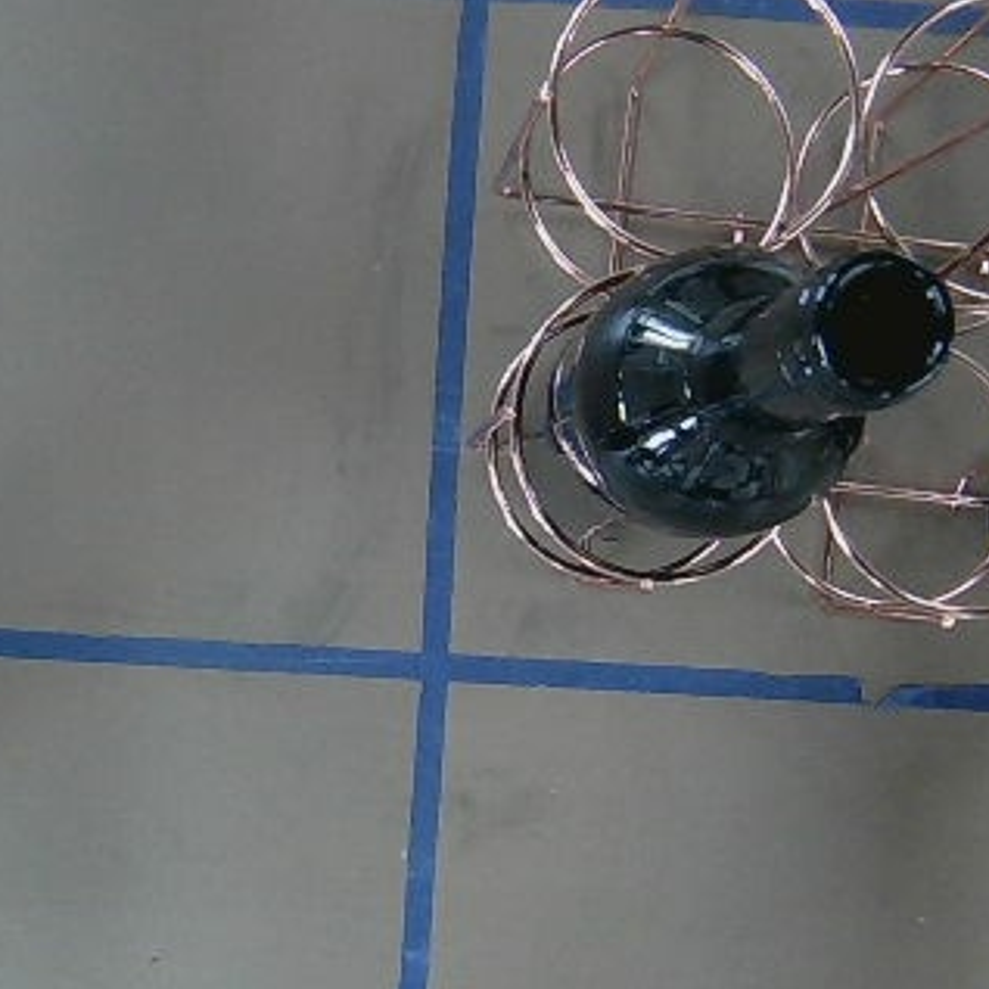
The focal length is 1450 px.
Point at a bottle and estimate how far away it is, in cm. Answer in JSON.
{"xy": [719, 387], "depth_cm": 31.7}
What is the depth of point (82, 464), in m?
0.503
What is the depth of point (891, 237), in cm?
49.7
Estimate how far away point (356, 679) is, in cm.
51.0
